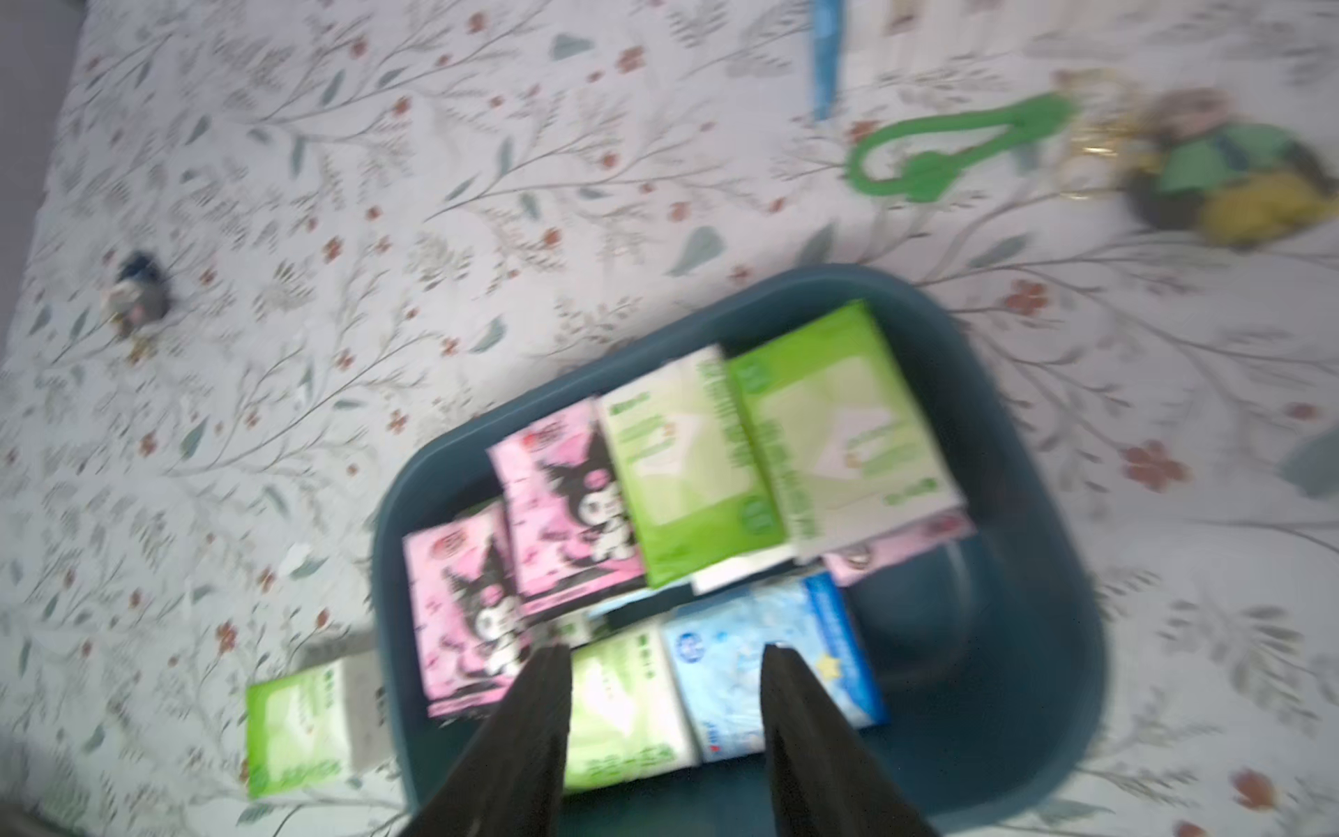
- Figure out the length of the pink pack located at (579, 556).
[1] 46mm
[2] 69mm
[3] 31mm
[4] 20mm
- 2
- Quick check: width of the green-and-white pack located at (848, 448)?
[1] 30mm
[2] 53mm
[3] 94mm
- 2
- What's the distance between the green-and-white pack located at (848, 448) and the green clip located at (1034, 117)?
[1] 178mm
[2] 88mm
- 1
